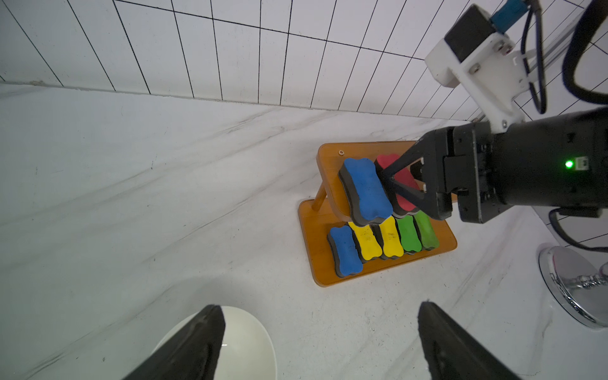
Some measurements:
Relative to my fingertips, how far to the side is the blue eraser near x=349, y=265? 0.050 meters to the right.
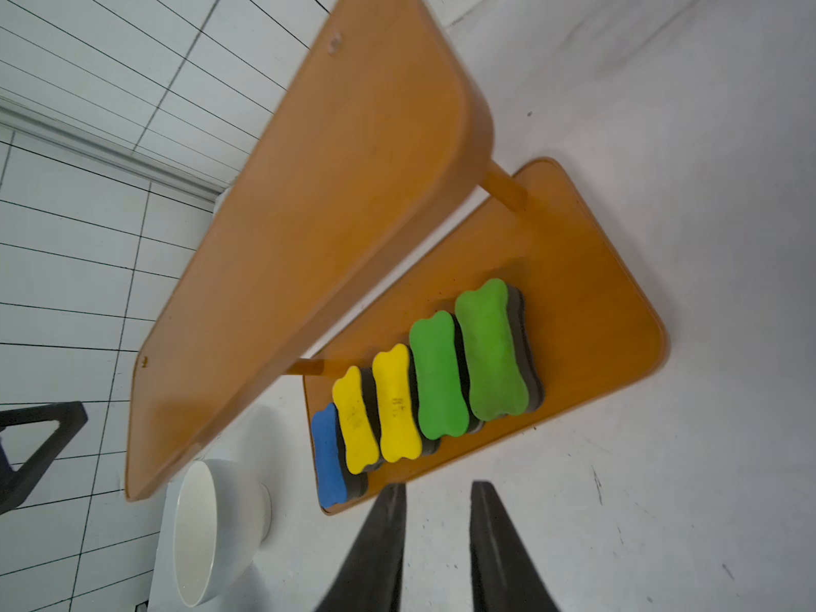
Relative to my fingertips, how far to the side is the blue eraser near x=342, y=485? 0.072 meters to the left.
